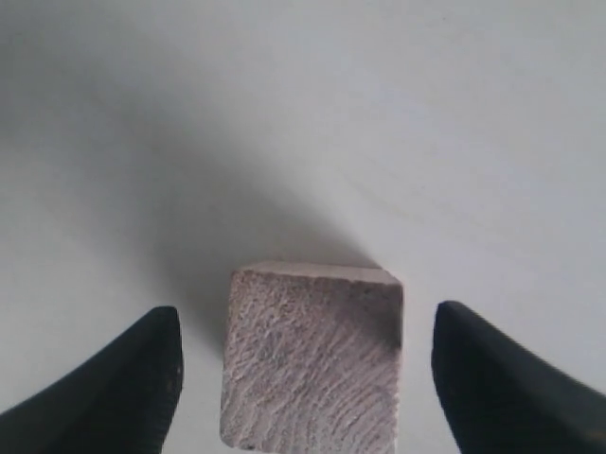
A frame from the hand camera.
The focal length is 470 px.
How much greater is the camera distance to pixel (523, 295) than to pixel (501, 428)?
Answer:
Close to 9.3 cm.
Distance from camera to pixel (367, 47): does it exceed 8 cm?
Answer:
Yes
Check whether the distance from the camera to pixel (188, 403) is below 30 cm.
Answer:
Yes
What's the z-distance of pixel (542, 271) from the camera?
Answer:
The depth is 17.8 cm.
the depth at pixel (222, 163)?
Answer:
Approximately 19.0 cm.
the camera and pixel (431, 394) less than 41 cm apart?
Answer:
Yes
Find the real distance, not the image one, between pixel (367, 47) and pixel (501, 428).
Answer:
Estimated: 14.8 cm.
